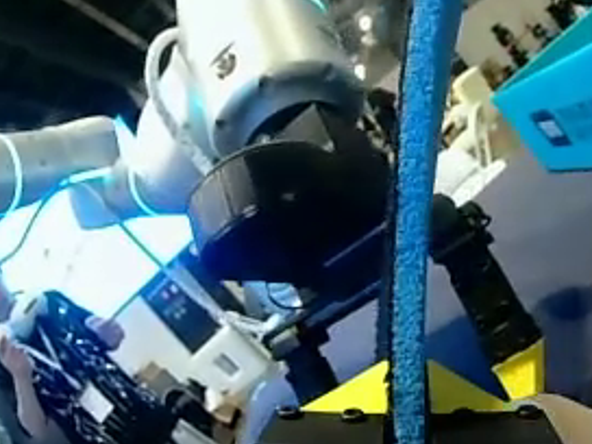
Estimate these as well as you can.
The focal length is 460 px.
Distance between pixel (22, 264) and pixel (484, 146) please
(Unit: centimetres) About 249.7 cm apart.
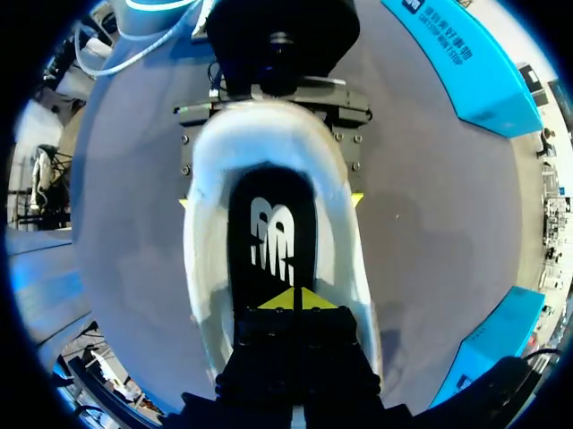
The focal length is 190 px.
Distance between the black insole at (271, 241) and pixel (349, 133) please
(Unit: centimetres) About 9.0 cm apart.
